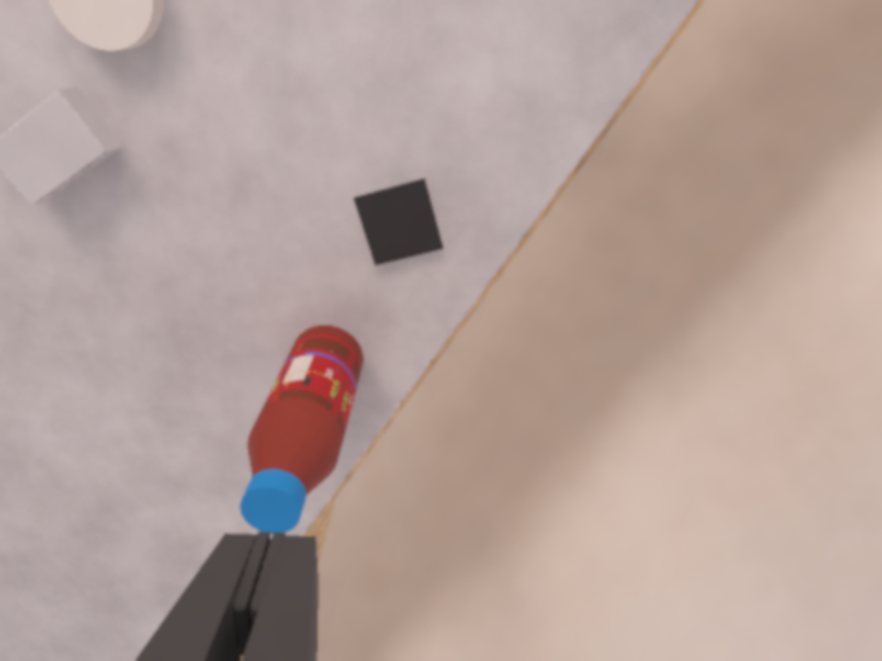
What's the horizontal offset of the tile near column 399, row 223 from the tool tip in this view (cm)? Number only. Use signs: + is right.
1.3
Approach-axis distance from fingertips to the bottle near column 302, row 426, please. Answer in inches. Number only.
7.1
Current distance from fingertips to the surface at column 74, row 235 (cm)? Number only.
36.2
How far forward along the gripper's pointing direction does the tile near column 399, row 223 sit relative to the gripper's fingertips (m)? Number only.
0.286
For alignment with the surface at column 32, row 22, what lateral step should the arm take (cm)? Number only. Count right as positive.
-19.7
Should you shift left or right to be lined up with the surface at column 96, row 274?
left
